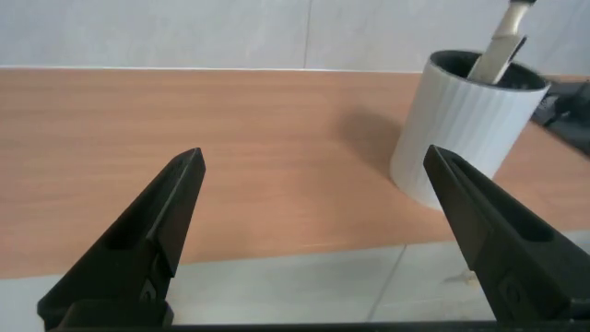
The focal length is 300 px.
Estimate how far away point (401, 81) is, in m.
0.817
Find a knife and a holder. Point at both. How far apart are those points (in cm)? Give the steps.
Knife: at (498, 51), depth ≈ 34.4 cm
Holder: at (462, 129), depth ≈ 35.4 cm
Difference across the image ≈ 9.8 cm
Depth difference = 35.4 − 34.4 = 1.0 cm
Distance = √(difference across the image² + depth difference²) = √(9.8² + 1.0²) = 9.9 cm
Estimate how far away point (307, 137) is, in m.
0.563
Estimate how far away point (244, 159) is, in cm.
50.2
